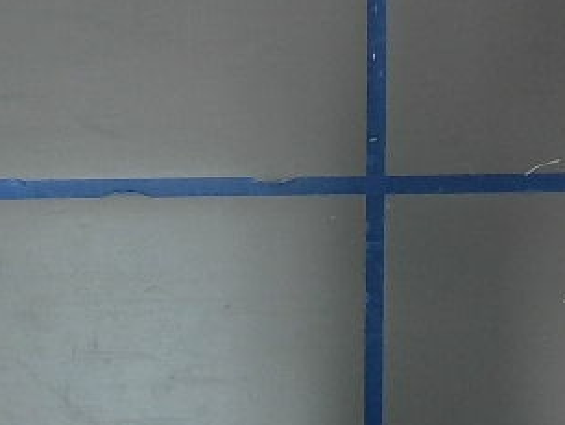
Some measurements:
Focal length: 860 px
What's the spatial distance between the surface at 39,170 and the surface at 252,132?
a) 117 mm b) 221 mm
a)
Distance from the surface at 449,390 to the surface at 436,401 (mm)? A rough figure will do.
9 mm
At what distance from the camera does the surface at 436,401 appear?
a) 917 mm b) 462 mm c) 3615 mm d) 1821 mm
b)
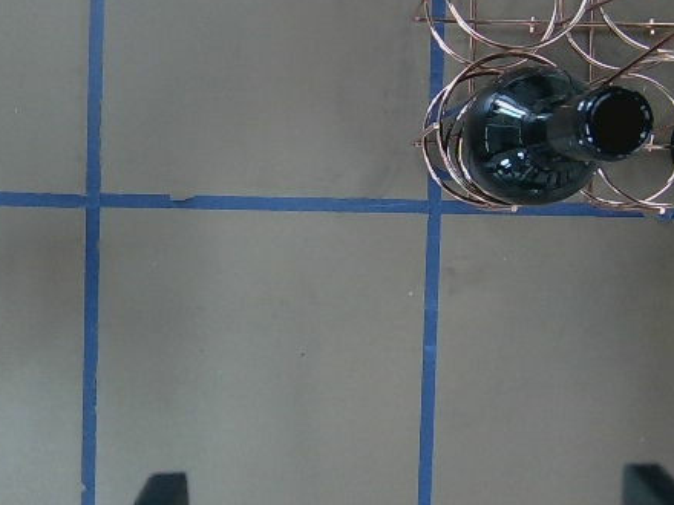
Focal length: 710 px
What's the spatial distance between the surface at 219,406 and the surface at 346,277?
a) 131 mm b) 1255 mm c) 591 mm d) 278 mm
a)
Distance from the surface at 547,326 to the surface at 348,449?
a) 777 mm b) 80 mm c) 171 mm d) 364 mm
c)
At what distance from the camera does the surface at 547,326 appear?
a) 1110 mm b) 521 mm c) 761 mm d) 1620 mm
b)
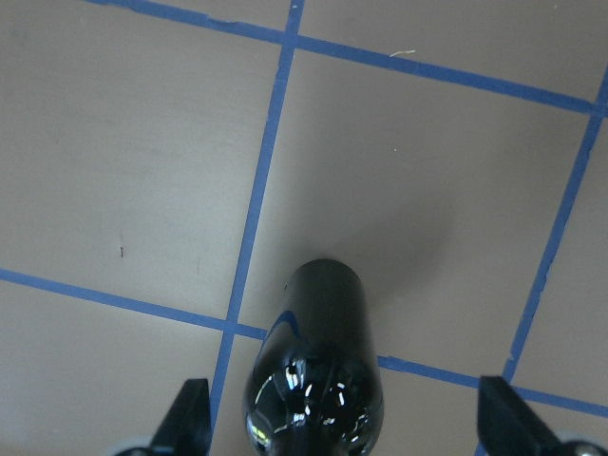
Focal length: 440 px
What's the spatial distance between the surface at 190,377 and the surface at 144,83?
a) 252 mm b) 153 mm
a)
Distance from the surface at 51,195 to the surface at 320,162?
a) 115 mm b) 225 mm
b)
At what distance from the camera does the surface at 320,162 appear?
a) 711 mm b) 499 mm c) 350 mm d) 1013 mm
c)
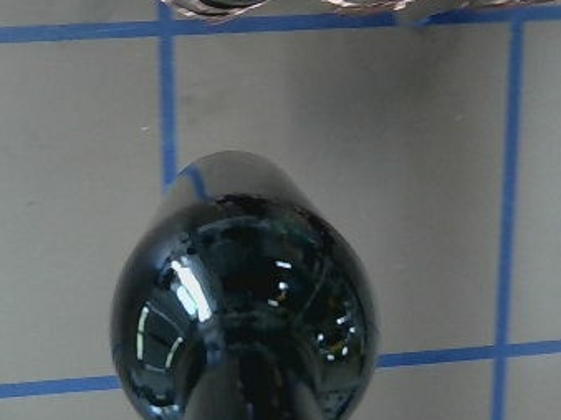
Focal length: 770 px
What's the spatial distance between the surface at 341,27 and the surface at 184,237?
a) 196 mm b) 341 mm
b)
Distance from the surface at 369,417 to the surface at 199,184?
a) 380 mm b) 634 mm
a)
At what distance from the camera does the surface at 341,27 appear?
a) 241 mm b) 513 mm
b)
